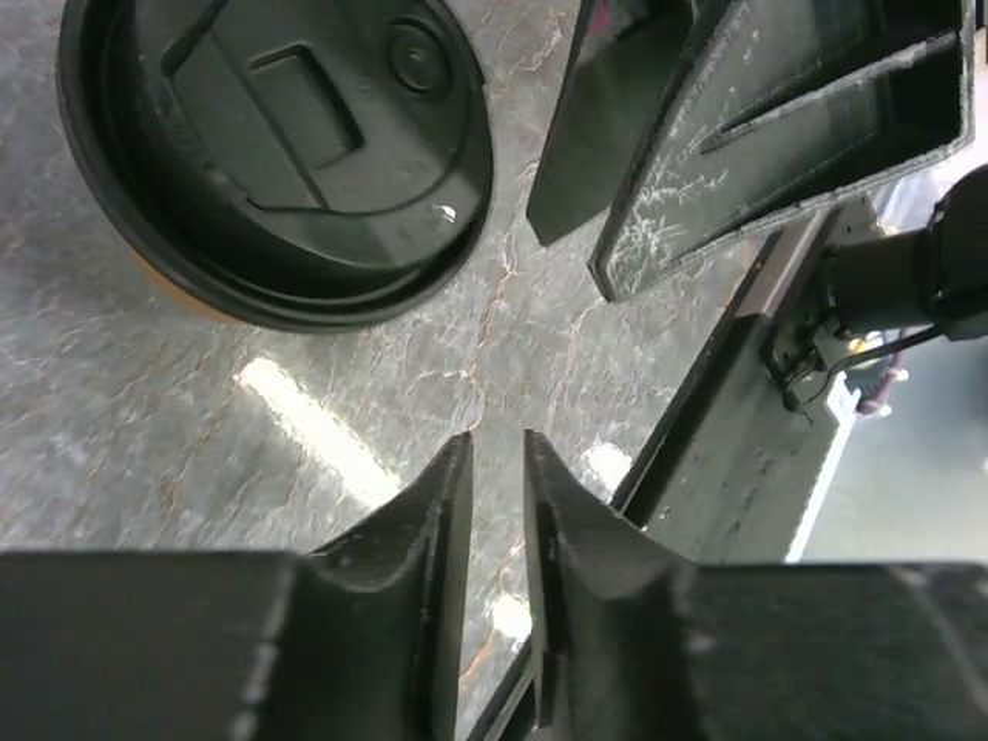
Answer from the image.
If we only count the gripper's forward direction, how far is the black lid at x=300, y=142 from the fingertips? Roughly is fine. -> 2 cm
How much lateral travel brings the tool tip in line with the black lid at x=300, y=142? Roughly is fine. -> 4 cm to the left
